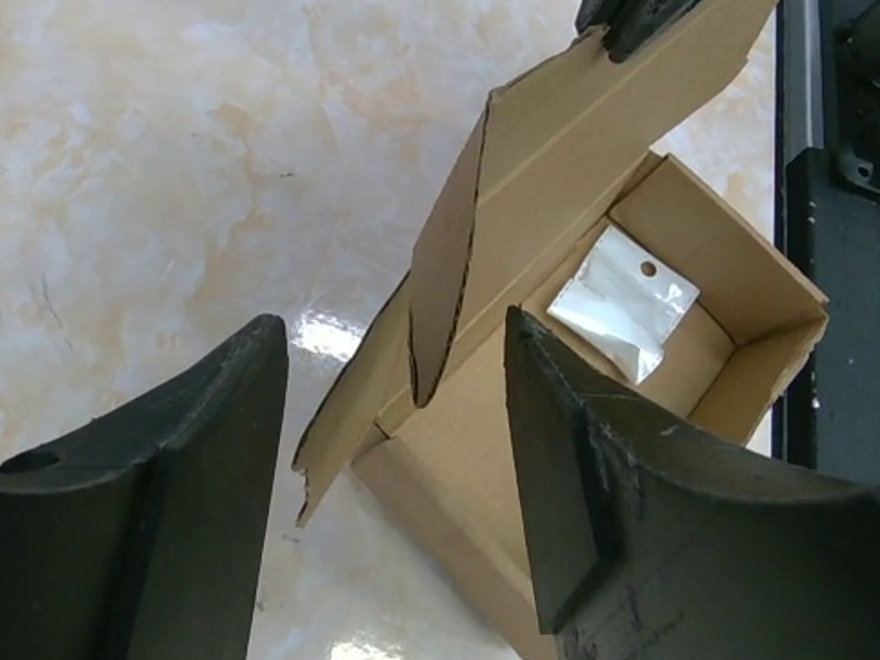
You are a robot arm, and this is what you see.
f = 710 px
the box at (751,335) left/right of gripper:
Right
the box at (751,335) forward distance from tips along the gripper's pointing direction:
4 in
